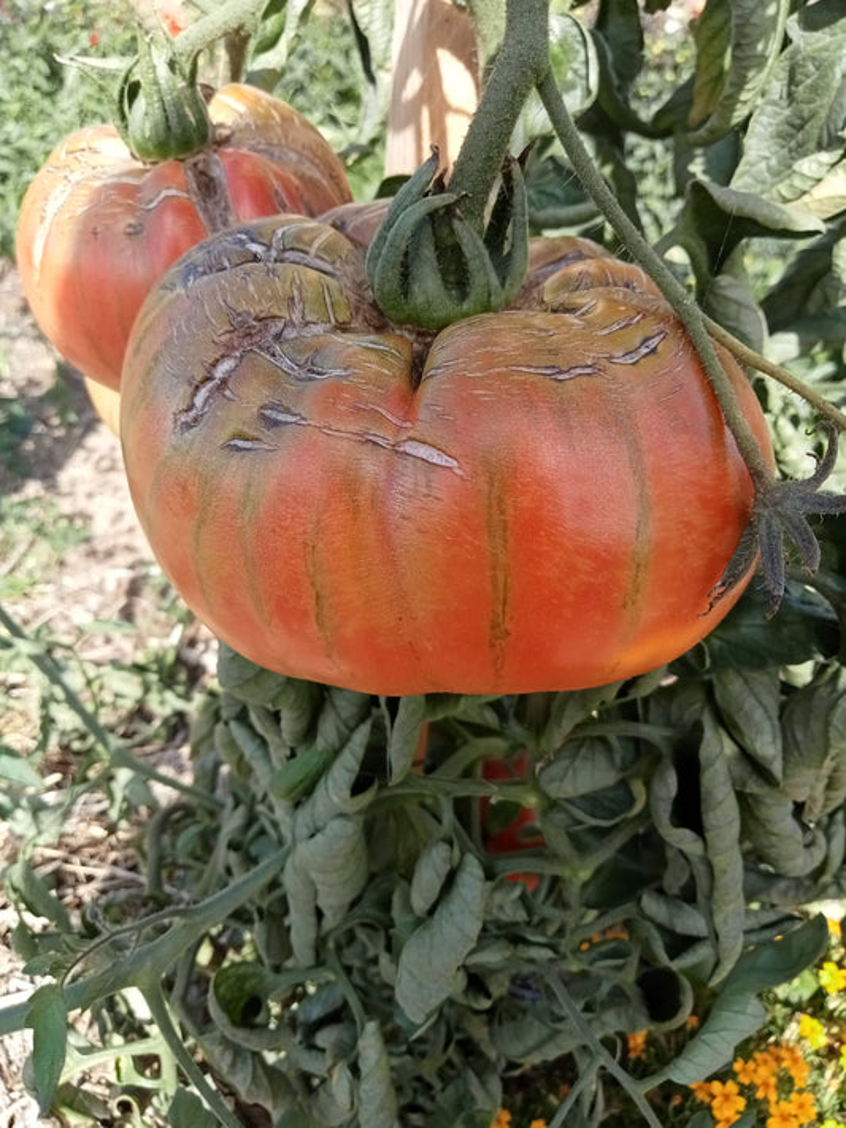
Looking at the tomato leaf at 721,841 and the tomato stem at 659,278, the camera sits closer to the tomato stem.
Between the point at 734,72 and the point at 662,352, the one that comes first in depth is the point at 662,352.
The image puts the large heirloom tomato at 430,470 at a depth of 31.1cm.
From where the picture was taken, the point at 442,240 is about 33.2cm away.
Along the camera's viewing axis, the point at 276,540 is 31.7cm out.
